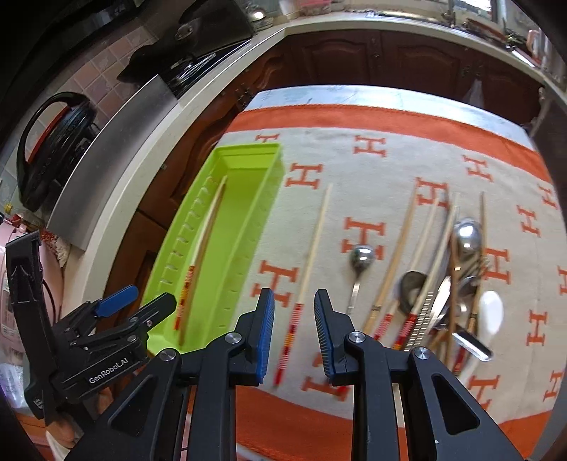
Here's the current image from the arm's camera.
[request] checking depth order, the spot at x=432, y=343 or the spot at x=216, y=226 nearer the camera?
[reply] the spot at x=432, y=343
[request] Not the pixel distance, the real one: how far is the spot at x=297, y=421 from the spot at x=191, y=139?
[reply] 49.3 centimeters
[request] What's the length of the vector from the spot at x=432, y=343 to the spot at x=216, y=226?
[reply] 29.4 centimeters
[request] When you look at this picture and think about how far things are from the camera, which would you say is nearer, the spot at x=213, y=151 or the spot at x=297, y=421?
[reply] the spot at x=297, y=421
[request] At what distance from the camera does the spot at x=477, y=266 appear?
[reply] 17.3 centimeters
